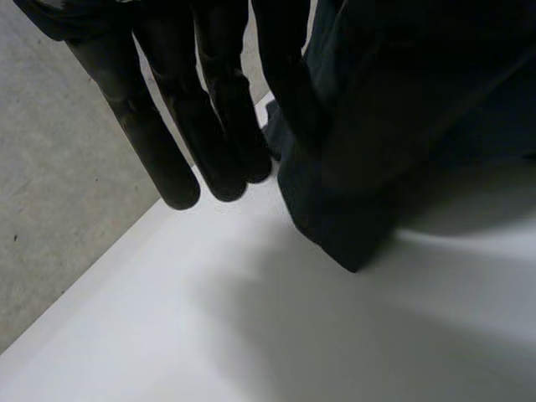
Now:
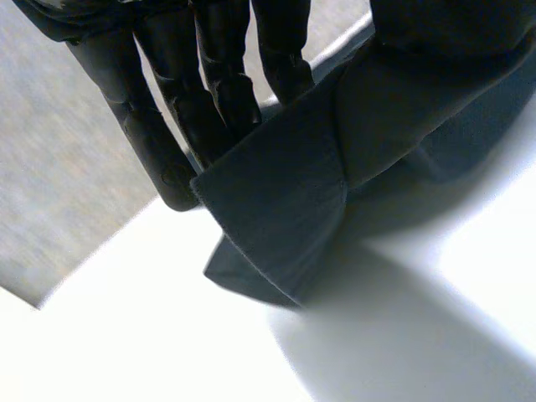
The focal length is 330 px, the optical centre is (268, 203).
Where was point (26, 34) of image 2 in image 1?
out of view
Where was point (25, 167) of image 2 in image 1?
out of view
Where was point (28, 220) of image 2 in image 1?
out of view
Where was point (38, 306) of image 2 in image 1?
out of view
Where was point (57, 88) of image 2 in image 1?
out of view
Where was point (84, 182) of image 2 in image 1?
out of view
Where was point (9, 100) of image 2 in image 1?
out of view
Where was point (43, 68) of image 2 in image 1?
out of view
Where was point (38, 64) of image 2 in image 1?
out of view
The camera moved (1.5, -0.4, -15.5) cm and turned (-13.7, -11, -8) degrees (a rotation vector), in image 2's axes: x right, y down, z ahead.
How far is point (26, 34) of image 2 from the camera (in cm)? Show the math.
Same point in image 1: out of view, so can't triangulate
Depth by eye ≈ 54.5 cm
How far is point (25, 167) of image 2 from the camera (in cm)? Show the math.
Same point in image 1: out of view, so can't triangulate
Depth by eye ≈ 59.5 cm
